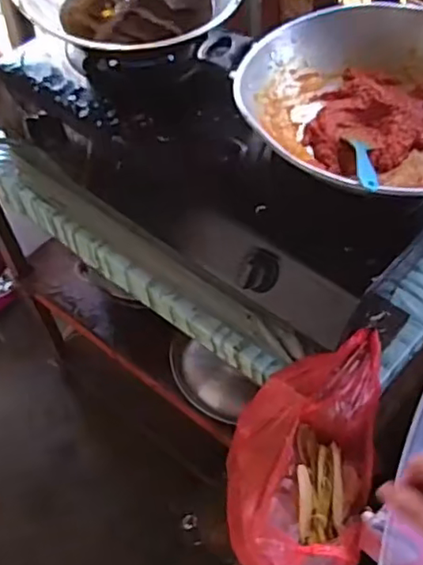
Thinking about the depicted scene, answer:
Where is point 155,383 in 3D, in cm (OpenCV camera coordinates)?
(-10.9, 20.1, 111.8)

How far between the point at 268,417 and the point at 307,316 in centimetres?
15.1

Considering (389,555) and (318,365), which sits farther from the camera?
(318,365)

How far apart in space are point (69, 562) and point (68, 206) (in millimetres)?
822

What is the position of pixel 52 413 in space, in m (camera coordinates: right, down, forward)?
(-0.424, 0.356, 1.528)

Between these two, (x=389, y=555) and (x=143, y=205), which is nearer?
(x=389, y=555)

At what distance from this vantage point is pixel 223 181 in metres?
0.824

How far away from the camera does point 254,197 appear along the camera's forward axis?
2.637 feet

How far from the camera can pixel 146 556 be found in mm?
1211

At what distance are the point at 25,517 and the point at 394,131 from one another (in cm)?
116.7

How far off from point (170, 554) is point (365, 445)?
692mm

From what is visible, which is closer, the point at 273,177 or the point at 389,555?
the point at 389,555

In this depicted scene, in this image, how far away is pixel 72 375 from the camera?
146.7 centimetres

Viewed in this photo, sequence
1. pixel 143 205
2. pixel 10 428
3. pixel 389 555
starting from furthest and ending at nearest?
pixel 10 428 > pixel 143 205 > pixel 389 555

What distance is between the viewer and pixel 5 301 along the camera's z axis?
169.8cm

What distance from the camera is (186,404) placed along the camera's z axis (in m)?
1.086

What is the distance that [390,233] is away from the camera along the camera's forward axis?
0.710 m

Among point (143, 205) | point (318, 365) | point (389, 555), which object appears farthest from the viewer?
point (143, 205)

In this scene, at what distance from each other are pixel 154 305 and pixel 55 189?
0.241 m

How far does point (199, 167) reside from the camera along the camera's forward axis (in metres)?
0.835

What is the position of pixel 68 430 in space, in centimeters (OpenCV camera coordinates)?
(-37.5, 39.2, 148.9)

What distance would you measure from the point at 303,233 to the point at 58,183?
0.395 m

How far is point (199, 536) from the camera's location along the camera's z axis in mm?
1170
